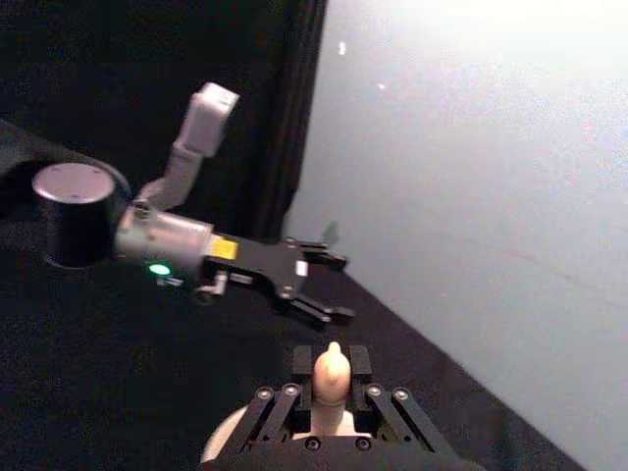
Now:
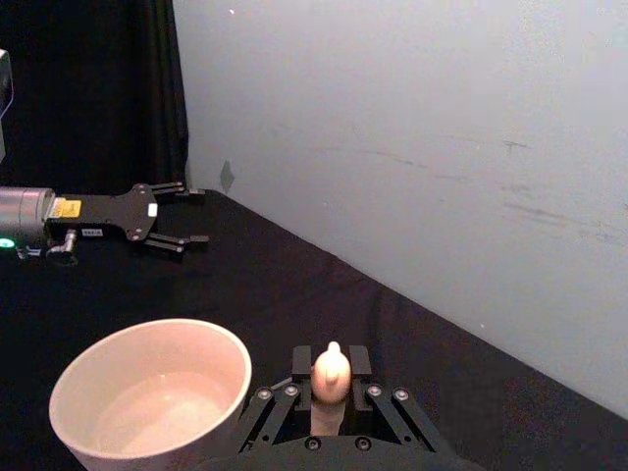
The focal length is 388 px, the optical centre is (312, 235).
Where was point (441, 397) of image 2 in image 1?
out of view
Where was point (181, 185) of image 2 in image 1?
[323, 247]
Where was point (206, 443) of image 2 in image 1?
out of view
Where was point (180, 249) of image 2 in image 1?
[325, 319]
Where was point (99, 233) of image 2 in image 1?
[248, 280]
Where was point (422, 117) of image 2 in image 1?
[599, 234]
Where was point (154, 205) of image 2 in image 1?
[303, 264]
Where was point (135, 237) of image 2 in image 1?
[285, 295]
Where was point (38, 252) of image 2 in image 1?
[179, 283]
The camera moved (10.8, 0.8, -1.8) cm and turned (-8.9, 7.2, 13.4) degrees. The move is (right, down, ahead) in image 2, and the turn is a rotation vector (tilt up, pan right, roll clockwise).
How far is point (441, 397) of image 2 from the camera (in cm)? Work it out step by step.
In image 1: out of view, so can't triangulate
Estimated depth ≈ 35.9 cm
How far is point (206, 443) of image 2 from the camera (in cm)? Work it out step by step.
In image 1: out of view, so can't triangulate
Estimated depth ≈ 23.2 cm
